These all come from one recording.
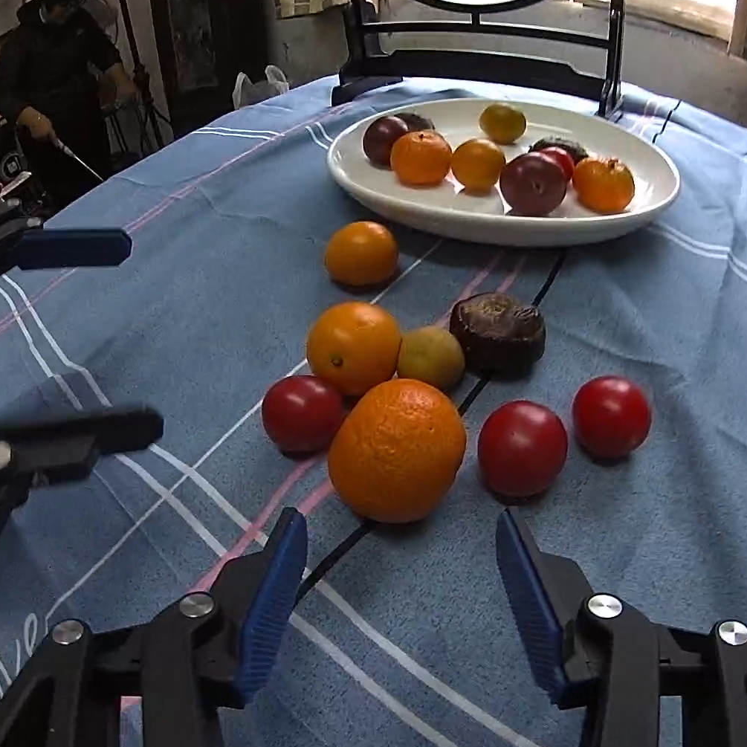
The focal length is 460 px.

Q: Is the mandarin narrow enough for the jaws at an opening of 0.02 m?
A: No
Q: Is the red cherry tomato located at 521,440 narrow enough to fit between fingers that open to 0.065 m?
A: Yes
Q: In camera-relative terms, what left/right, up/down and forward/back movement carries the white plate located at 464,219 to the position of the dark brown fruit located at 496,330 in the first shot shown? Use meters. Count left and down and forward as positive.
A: (-0.007, +0.062, -0.036)
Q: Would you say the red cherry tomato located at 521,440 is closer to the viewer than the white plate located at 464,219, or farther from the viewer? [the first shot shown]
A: closer
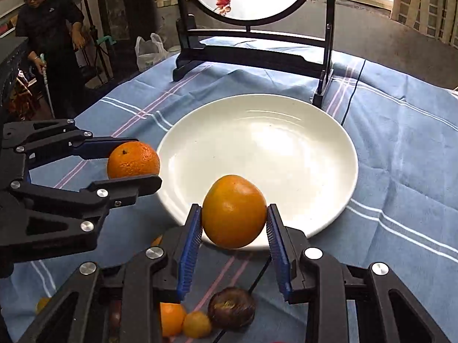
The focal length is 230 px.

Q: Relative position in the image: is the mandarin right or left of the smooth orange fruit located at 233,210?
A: left
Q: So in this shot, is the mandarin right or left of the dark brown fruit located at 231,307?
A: left
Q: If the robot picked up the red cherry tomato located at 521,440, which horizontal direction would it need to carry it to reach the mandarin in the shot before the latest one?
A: left
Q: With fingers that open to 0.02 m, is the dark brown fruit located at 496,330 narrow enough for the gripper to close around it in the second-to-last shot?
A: No
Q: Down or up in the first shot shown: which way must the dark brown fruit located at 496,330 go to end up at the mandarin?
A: down
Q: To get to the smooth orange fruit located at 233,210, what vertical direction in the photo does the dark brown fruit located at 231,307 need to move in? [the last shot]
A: up
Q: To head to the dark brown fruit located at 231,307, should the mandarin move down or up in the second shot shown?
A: down
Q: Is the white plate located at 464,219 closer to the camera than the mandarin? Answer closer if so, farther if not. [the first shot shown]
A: farther
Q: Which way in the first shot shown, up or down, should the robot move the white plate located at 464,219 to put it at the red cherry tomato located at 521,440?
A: down
